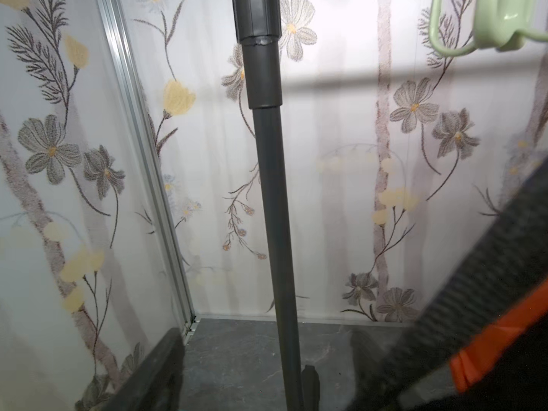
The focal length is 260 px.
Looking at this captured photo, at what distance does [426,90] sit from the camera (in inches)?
20.03

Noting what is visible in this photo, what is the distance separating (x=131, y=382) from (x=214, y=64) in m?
0.553

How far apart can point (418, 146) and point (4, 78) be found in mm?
730

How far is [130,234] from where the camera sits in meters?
0.610

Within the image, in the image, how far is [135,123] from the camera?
1.869ft

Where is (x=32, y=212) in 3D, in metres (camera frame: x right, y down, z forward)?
(-0.382, 0.010, 0.395)

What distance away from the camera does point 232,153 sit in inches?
23.15

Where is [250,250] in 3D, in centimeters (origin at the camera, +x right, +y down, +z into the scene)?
(-6.2, 11.1, 69.1)

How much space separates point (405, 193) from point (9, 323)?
0.742 m

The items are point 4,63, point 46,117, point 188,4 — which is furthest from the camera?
point 188,4

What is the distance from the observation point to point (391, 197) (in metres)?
0.603

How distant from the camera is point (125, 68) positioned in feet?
1.718

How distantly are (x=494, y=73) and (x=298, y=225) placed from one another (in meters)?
0.483

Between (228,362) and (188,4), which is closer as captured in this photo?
(188,4)

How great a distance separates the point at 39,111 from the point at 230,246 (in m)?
0.462

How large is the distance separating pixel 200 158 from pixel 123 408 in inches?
22.59

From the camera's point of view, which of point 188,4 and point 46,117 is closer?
point 46,117

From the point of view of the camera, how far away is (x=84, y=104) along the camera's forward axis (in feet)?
1.591

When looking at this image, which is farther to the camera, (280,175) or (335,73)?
(335,73)

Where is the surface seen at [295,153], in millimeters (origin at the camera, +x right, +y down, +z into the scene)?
(49, -112, 578)

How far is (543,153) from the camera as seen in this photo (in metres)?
0.534

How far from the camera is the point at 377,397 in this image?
0.074 m

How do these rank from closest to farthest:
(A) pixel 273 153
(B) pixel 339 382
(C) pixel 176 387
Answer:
(C) pixel 176 387
(A) pixel 273 153
(B) pixel 339 382
